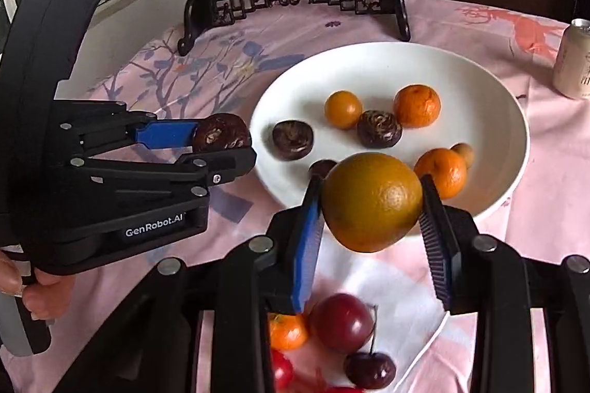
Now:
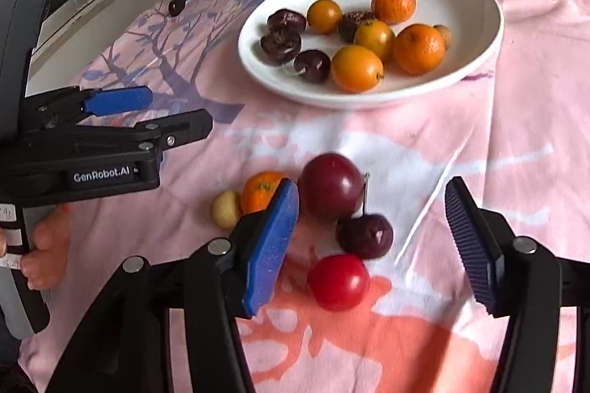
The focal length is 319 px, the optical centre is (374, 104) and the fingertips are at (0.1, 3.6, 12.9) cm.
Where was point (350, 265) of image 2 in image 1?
out of view
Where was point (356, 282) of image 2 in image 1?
out of view
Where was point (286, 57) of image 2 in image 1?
[298, 155]
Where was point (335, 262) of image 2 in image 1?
[342, 392]
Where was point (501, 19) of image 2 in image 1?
[527, 139]
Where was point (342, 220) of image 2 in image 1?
[350, 355]
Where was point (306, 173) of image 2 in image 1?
[318, 309]
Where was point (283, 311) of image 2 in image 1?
out of view
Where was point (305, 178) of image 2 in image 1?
[316, 313]
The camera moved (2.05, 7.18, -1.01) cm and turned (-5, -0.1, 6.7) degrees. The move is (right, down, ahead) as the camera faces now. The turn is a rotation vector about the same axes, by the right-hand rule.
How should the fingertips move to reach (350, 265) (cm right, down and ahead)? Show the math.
Match in image 1: out of view, so can't triangulate
Estimated depth ≈ 13.9 cm
Right of the camera ≈ -1.1 cm
Down from the camera ≈ 7.8 cm
Offset = (right, down, depth) - fingertips = (-1.1, 7.8, 13.9) - (0.1, 3.6, 12.9) = (-1.2, 4.2, 1.0) cm
Would the fingertips close on that exact spot? no
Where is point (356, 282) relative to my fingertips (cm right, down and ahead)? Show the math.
Match in image 1: out of view, so can't triangulate
Estimated depth ≈ 13.5 cm
Right of the camera ≈ -0.9 cm
Down from the camera ≈ 8.5 cm
Offset = (right, down, depth) - fingertips = (-0.9, 8.5, 13.5) - (0.1, 3.6, 12.9) = (-1.0, 4.9, 0.6) cm
Would the fingertips close on that exact spot? no
